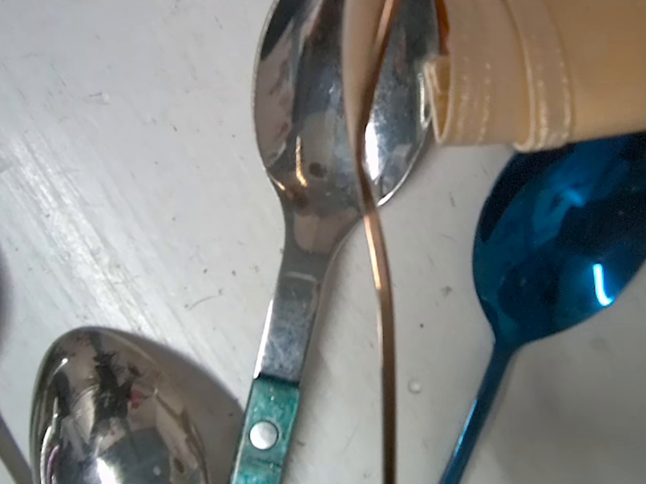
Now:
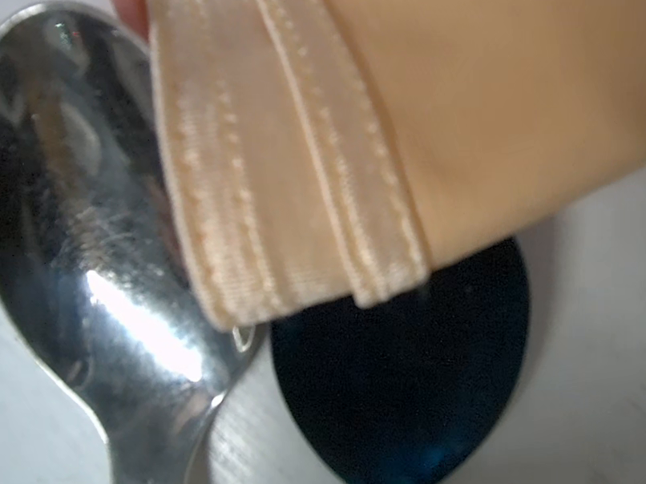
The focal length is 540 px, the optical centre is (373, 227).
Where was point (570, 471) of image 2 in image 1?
[578, 328]
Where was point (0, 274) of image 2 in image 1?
[253, 82]
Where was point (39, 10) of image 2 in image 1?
out of view
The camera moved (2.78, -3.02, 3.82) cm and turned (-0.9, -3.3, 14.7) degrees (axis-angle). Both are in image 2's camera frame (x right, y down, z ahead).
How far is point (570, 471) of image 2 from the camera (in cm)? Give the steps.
Match in image 1: (578, 328)
Lens distortion: small, but non-square pixels can throw off triangulation
Depth by eye ≈ 8.7 cm
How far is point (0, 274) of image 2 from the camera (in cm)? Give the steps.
Match in image 1: (253, 82)
Lens distortion: small, but non-square pixels can throw off triangulation
Depth by eye ≈ 7.7 cm
